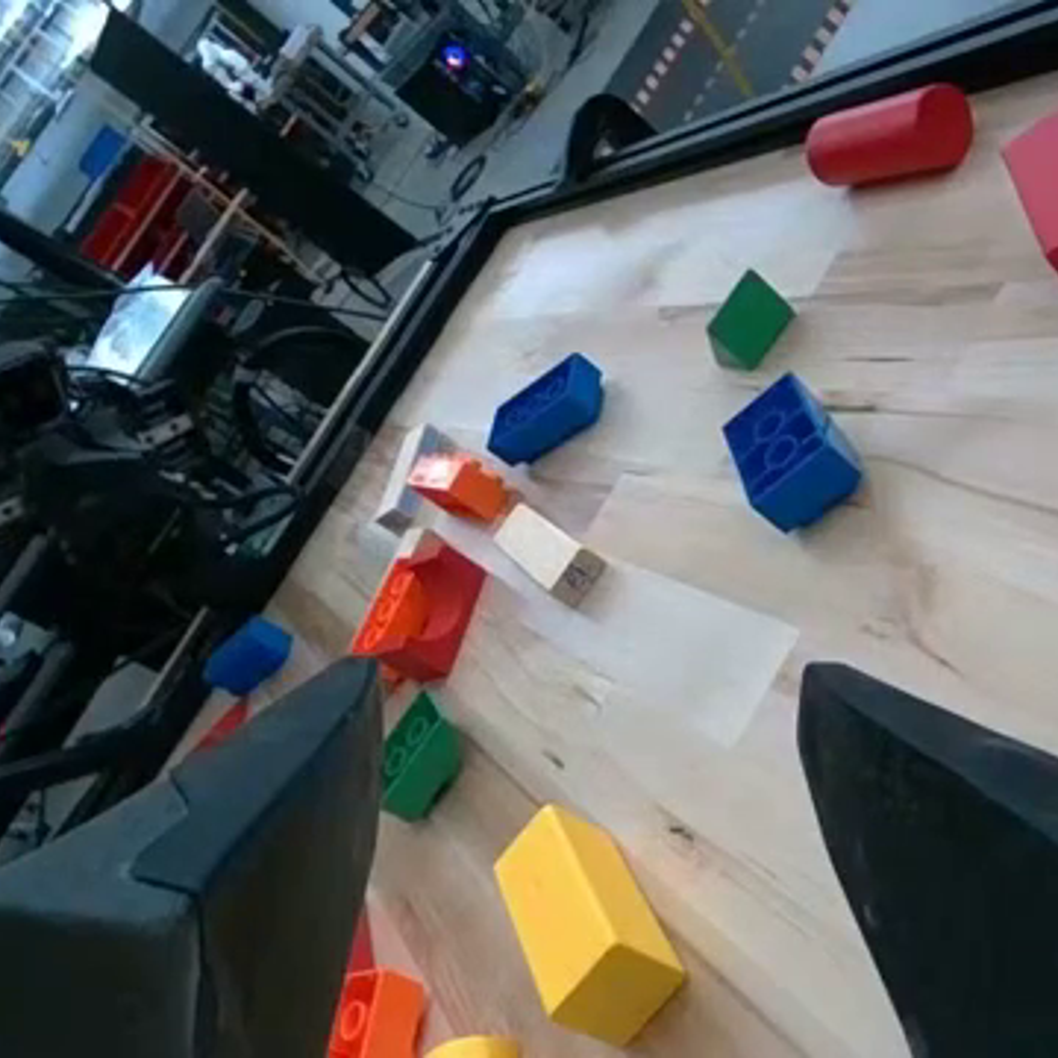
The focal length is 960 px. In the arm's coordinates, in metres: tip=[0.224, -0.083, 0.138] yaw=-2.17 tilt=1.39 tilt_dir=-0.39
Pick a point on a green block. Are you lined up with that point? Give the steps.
Green block: pixel (750, 321)
Where the gripper would land if it went straight down: right of the picture
Offset right in the picture ≈ -0.002 m
Offset up in the picture ≈ 0.285 m
Picture right, in the arm's axes = (cos(yaw), sin(yaw)) = (cos(-2.17), sin(-2.17)) = (-0.564, -0.826)
Picture up, in the arm's axes = (-sin(yaw), cos(yaw)) = (0.826, -0.564)
Move = offset right × picture right + offset up × picture up = -0.002 × (-0.564, -0.826) + 0.285 × (0.826, -0.564) = (0.237, -0.159) m
New position = tip + move = (0.224, -0.083) + (0.237, -0.159) = (0.461, -0.242) m
Length of the move = √(0.237² + (-0.159)²) = 0.285 m
Lined up (within 0.02 m)? 0.285 ≥ 0.02, so no
